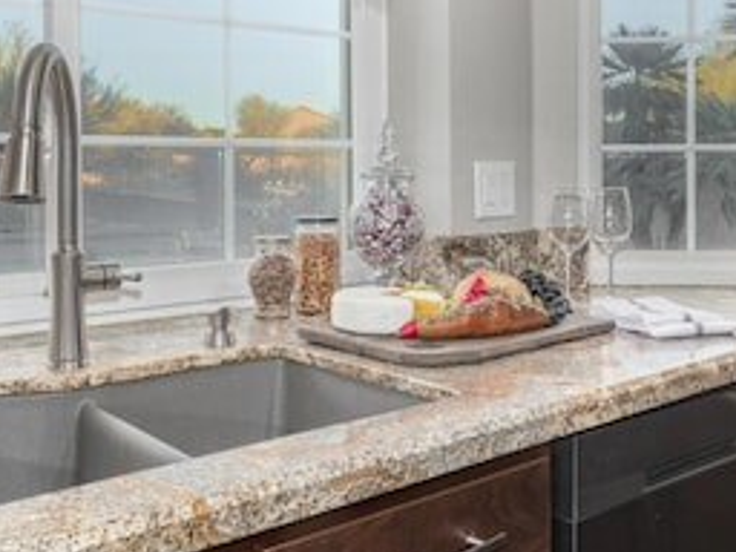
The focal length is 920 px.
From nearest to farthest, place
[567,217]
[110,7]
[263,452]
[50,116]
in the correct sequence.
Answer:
[263,452], [50,116], [110,7], [567,217]

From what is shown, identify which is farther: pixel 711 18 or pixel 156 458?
pixel 711 18

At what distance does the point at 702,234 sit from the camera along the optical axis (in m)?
2.27

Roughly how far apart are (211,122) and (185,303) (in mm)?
359

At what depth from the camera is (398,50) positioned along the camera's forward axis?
6.73 feet

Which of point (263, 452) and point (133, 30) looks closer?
point (263, 452)

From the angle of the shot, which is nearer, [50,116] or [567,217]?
[50,116]

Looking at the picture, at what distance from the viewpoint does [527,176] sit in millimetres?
2173

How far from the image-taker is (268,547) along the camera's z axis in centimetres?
87

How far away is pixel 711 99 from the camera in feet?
7.35

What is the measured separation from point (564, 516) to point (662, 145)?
1325 mm

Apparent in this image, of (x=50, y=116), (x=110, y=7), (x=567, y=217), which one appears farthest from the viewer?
(x=567, y=217)

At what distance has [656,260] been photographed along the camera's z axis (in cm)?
227

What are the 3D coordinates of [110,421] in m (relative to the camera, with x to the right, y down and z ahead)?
(-0.33, 0.18, 1.22)

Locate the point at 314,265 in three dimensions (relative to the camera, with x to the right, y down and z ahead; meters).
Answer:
(-0.10, -0.02, 1.73)

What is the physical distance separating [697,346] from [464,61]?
0.83 metres

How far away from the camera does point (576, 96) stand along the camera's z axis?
2200 mm

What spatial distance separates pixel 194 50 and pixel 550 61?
87cm

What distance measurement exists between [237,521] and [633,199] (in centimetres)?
168

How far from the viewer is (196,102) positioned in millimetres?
1776

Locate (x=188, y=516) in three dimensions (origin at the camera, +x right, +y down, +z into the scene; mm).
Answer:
(-150, 197, 796)

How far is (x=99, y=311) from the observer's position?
1634 millimetres

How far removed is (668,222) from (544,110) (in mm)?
423
